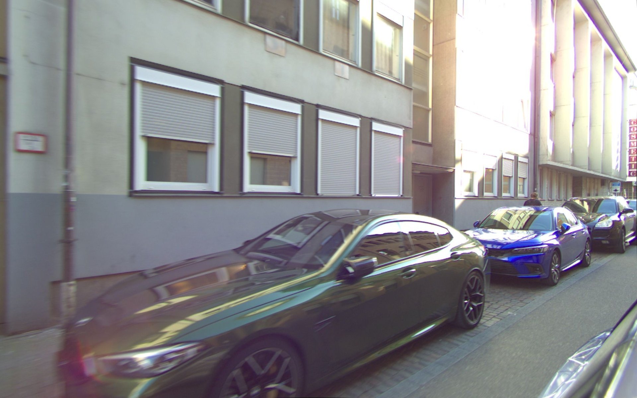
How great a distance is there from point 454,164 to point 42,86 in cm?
967

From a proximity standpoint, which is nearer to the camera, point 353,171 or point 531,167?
point 353,171

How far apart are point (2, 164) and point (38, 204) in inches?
20.2

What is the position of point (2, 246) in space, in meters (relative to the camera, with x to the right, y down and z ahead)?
(-3.35, 0.53, 3.53)

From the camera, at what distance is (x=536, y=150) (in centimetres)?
1444

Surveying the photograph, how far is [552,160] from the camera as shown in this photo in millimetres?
14627

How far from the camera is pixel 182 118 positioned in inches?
187

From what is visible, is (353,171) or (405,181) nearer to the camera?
(353,171)

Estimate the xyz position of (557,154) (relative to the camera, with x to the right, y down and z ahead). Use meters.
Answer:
(12.50, -2.03, 16.94)

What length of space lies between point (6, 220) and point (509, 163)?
46.5 ft

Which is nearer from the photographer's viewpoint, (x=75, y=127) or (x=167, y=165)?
(x=75, y=127)

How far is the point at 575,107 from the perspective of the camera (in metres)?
18.6

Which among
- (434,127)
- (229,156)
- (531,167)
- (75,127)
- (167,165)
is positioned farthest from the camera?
(531,167)

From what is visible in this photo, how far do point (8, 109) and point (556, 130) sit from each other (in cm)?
2100

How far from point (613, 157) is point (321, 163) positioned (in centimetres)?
2728

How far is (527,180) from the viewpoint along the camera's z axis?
46.0 feet

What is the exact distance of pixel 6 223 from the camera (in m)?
3.56

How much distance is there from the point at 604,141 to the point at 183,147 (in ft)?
86.7

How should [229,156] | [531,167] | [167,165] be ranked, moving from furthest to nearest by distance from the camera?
[531,167]
[229,156]
[167,165]

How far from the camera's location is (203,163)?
200 inches

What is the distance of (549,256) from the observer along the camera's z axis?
5785 mm

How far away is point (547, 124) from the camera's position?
569 inches

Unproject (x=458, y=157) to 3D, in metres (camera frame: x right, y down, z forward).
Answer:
(4.40, -1.12, 10.02)
